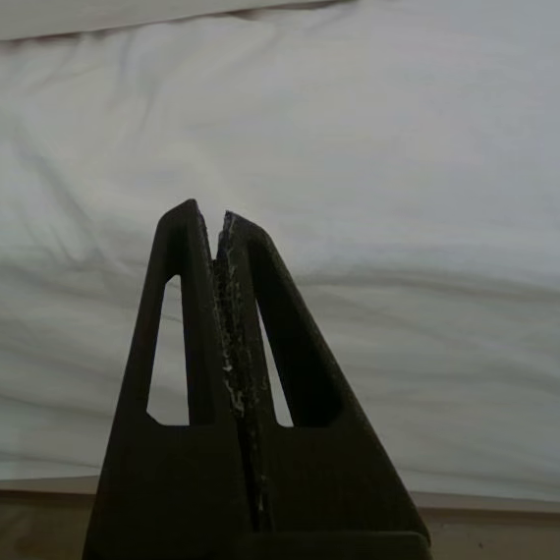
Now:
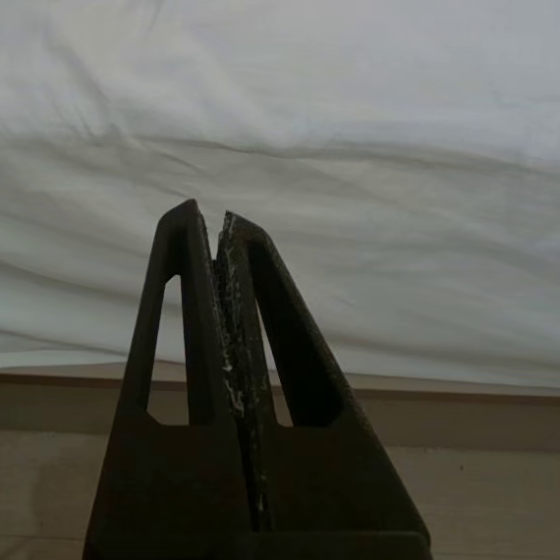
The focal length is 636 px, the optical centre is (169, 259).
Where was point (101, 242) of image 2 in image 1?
[84, 368]
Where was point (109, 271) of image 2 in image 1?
[90, 395]
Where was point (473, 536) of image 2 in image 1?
out of view
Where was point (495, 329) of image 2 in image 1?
[539, 459]
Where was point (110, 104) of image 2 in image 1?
[92, 225]
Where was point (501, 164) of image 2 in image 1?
[558, 293]
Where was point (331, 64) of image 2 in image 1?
[356, 173]
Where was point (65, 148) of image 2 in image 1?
[39, 274]
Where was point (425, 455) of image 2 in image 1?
[442, 530]
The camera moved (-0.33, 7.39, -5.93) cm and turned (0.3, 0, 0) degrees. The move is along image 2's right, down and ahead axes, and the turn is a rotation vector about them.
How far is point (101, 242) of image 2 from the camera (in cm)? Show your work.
Match in image 1: (84, 368)
Lens distortion: small
With the camera's turn undone = (84, 368) rotated by (-0.3, 0, 0) degrees = (84, 371)
Shift in y = 371 - 242 = 129 px
Pixels from centre = 371 - 259 = 112 px
Depth = (focal length * move down - pixels from centre * move ahead) / shift = (636 * 7.39 - 112 * (-5.93)) / 129 = (4700.04 - (-664.16)) / 129 = 5364.2 / 129 = 41.6 cm
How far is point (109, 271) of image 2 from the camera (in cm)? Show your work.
Match in image 1: (90, 395)
Lens distortion: small
With the camera's turn undone = (90, 395) rotated by (-0.3, 0, 0) degrees = (90, 398)
Shift in y = 398 - 271 = 127 px
Pixels from centre = 398 - 259 = 139 px
Depth = (focal length * move down - pixels from centre * move ahead) / shift = (636 * 7.39 - 139 * (-5.93)) / 127 = (4700.04 - (-824.27)) / 127 = 5524.31 / 127 = 43.5 cm
